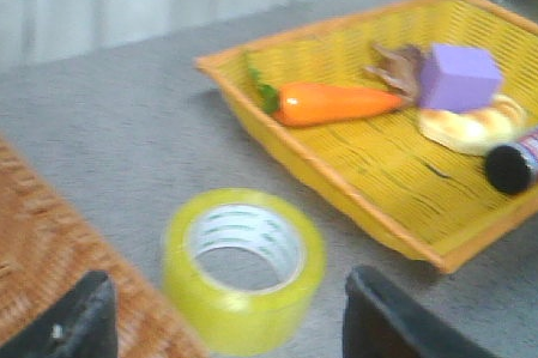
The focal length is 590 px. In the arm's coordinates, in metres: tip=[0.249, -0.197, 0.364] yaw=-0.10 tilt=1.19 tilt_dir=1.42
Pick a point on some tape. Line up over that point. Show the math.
Tape: at (243, 265)
Going straight down, the gripper lands: below the image
Error right in the image: about 0.056 m
Error up in the image: about 0.222 m
Image right, in the arm's axes = (cos(yaw), sin(yaw)) = (cos(-0.10), sin(-0.10)) = (0.995, -0.100)
Image up, in the arm's axes = (-sin(yaw), cos(yaw)) = (0.100, 0.995)
Move = error right * image right + error up * image up = 0.056 * (0.995, -0.100) + 0.222 * (0.100, 0.995) = (0.078, 0.215) m
Target = tip + move = (0.249, -0.197) + (0.078, 0.215) = (0.327, 0.018) m
Distance to move = sqrt(0.078^2 + 0.215^2) = 0.229 m
Already lined up (within 0.02 m)? 0.229 >= 0.02, so no
